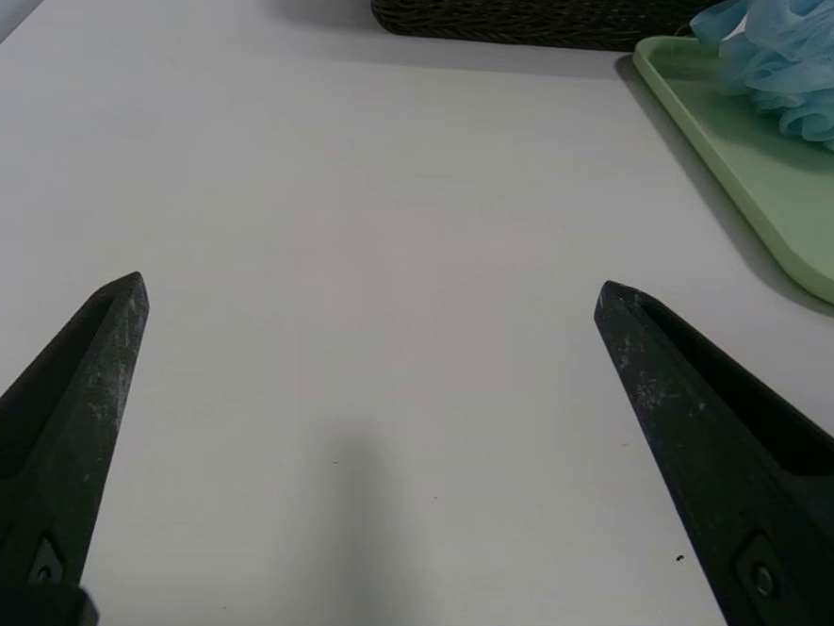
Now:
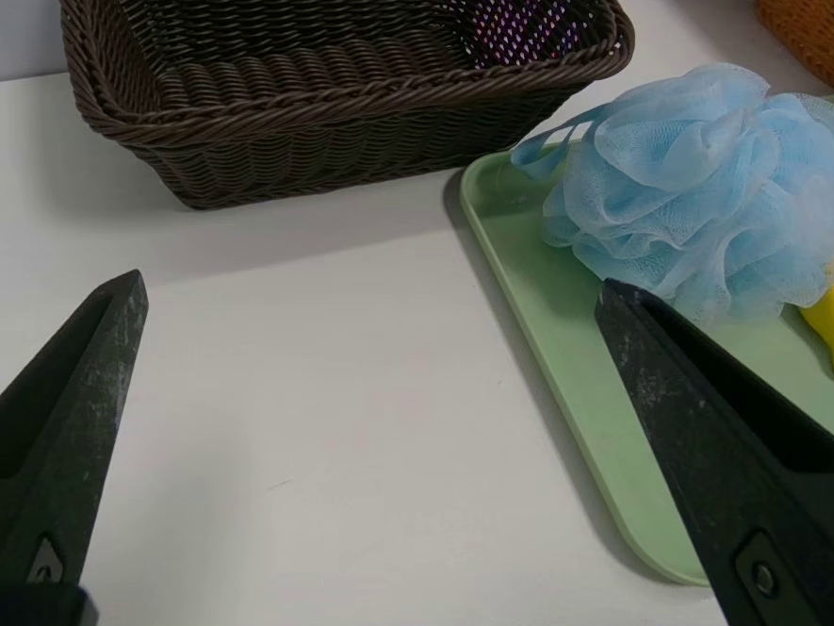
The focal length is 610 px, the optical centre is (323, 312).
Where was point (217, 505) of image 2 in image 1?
[379, 175]
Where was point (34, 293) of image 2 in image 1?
[252, 50]
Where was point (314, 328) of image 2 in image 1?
[485, 105]
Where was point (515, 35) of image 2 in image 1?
out of view
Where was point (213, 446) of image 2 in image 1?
[383, 145]
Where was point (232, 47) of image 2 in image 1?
out of view
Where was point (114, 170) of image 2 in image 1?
[331, 7]
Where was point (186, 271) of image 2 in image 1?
[379, 60]
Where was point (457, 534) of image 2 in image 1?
[604, 236]
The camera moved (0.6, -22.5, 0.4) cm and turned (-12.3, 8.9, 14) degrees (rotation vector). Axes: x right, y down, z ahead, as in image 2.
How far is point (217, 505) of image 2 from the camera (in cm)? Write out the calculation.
Match in image 1: (379, 175)
Lens distortion: small
Without the rotation = (379, 175) rotated by (12.3, -8.9, -14) degrees = (231, 30)
Parallax in y = 30 - 505 = -475 px
Pixels from centre = 30 - 312 = -282 px
Depth = (focal length · move down - pixels from centre · move ahead) / parallax = (610 · (-22.5) - (-282) · 0.4) / (-475) = (-13725 - (-112.8)) / (-475) = -13612.2 / (-475) = 28.7 cm
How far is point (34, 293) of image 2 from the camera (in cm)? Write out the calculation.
Match in image 1: (252, 50)
Lens distortion: small
Without the rotation = (252, 50) rotated by (12.3, -8.9, -14) degrees = (47, -95)
Parallax in y = -95 - 293 = -388 px
Pixels from centre = -95 - 312 = -407 px
Depth = (focal length · move down - pixels from centre · move ahead) / parallax = (610 · (-22.5) - (-407) · 0.4) / (-388) = (-13725 - (-162.8)) / (-388) = -13562.2 / (-388) = 35.0 cm
